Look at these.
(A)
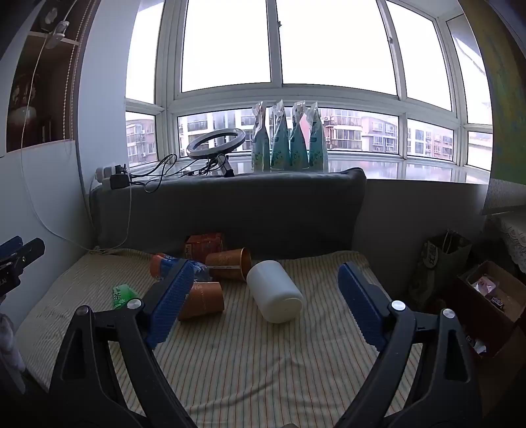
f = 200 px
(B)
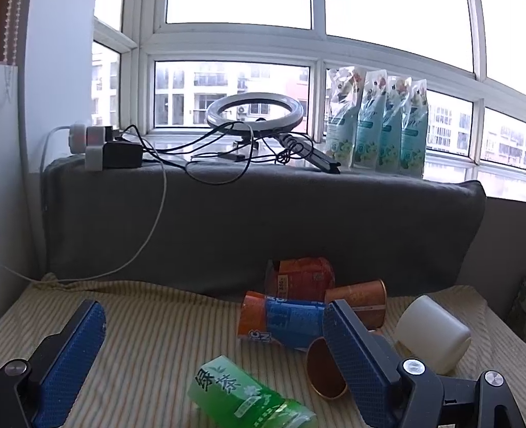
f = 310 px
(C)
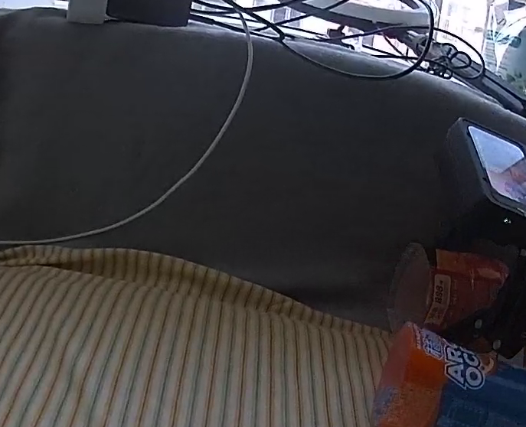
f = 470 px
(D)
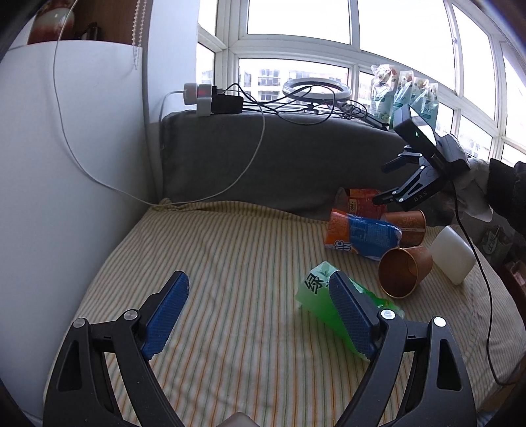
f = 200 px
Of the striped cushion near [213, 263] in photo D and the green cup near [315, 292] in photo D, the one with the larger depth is the striped cushion.
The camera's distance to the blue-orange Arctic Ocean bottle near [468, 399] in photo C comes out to 0.225 m.
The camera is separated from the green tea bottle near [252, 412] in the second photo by 0.218 m.
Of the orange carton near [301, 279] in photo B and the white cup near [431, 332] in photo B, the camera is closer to the white cup.
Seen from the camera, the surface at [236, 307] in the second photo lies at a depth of 0.477 m.
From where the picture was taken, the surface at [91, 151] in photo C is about 0.348 m away.
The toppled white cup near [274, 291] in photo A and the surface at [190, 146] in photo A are 0.693 m apart.
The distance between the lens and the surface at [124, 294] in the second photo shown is 0.462 m.
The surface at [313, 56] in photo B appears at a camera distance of 1.112 m.
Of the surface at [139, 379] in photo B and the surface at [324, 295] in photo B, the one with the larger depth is the surface at [324, 295] in photo B.
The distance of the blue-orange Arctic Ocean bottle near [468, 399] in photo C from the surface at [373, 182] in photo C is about 0.186 m.
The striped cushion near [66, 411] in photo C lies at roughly 0.214 m from the camera.
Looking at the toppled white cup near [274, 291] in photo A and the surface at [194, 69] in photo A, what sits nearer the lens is the toppled white cup near [274, 291] in photo A.
